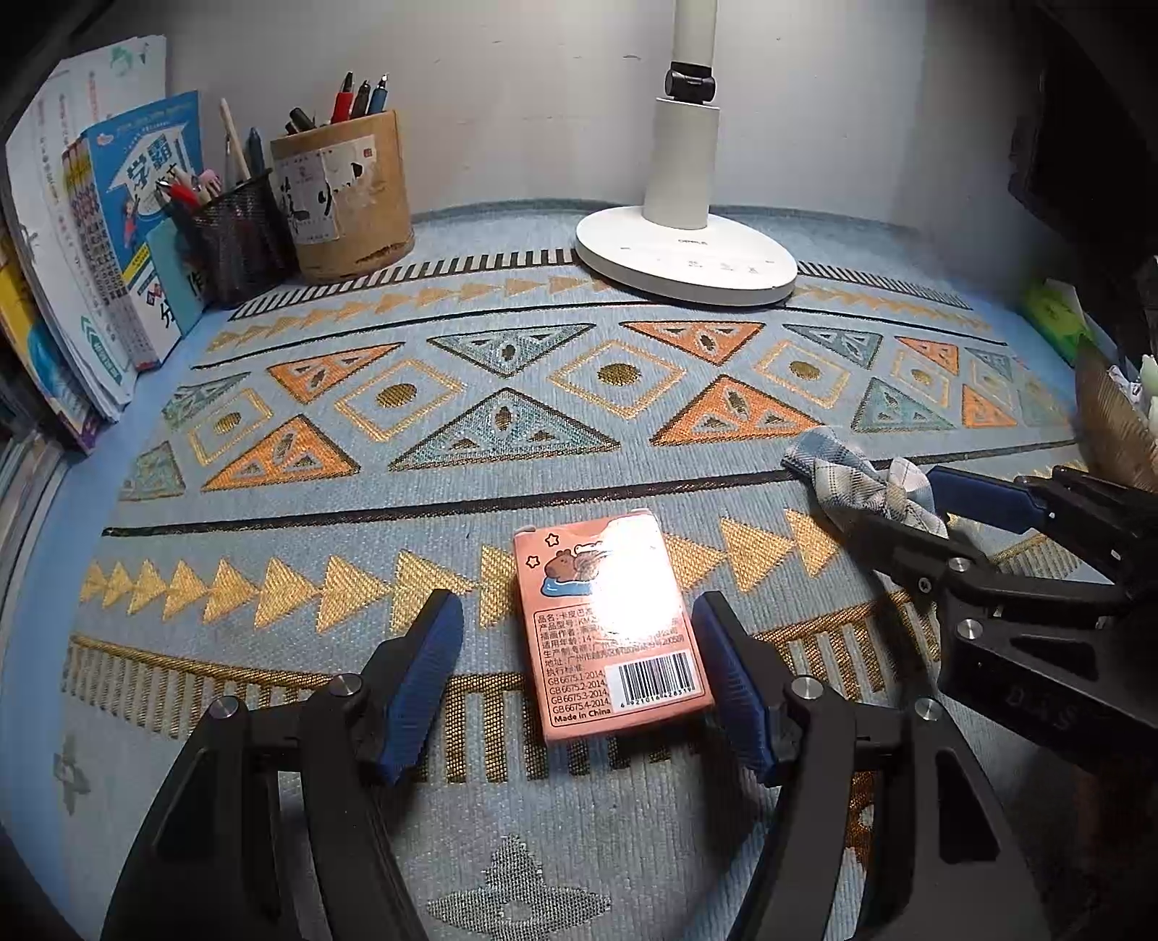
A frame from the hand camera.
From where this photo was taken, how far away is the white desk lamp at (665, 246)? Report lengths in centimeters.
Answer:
25.8 cm.
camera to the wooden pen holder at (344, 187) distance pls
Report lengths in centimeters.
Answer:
21.7 cm.
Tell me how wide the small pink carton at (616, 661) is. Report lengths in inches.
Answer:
1.5 in.
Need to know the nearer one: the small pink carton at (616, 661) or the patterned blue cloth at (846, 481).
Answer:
The small pink carton.
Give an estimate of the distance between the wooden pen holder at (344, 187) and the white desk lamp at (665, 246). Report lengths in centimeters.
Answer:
22.0 cm.
